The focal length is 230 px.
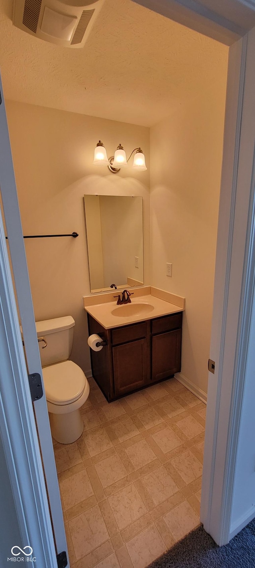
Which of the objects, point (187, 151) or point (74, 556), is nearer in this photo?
point (74, 556)

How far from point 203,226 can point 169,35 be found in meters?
1.10

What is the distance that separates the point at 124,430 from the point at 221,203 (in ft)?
5.77

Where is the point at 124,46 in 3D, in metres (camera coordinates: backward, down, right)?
(-1.20, -1.23, -0.01)

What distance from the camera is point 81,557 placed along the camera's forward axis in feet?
3.63

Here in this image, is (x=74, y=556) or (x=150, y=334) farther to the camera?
(x=150, y=334)

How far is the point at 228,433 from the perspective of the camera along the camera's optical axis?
3.18 ft

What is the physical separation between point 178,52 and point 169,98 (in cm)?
50

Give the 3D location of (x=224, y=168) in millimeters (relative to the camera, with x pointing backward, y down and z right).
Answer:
(-833, -415, 349)

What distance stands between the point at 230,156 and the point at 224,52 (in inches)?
36.5

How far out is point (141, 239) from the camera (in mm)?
2422

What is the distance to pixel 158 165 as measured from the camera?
2.20 metres

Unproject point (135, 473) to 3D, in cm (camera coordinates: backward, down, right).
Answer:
(-148, 122, 5)

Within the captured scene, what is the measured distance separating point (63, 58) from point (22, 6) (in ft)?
1.16

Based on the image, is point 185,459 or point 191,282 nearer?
point 185,459

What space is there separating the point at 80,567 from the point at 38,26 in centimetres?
246

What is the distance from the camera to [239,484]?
1082 millimetres

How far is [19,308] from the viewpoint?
0.65 meters

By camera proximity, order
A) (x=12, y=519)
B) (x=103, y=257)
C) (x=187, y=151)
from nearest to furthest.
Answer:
(x=12, y=519)
(x=187, y=151)
(x=103, y=257)

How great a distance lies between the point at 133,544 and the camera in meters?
1.14

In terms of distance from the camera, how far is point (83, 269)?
7.20ft

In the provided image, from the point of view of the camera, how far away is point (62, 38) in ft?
3.56

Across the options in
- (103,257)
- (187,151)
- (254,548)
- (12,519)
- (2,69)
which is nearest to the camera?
(12,519)
